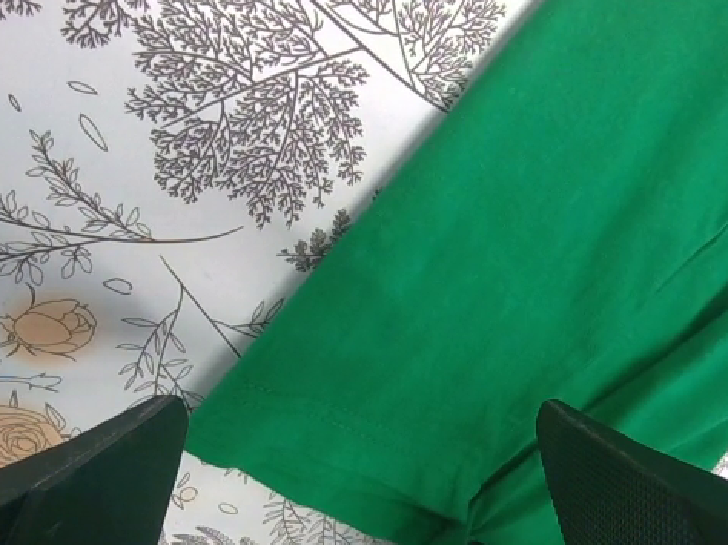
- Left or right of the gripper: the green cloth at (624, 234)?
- Right.
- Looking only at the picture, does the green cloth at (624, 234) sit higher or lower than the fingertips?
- Higher.
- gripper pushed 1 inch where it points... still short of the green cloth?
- Yes.
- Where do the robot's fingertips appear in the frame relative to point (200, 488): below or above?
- Above.
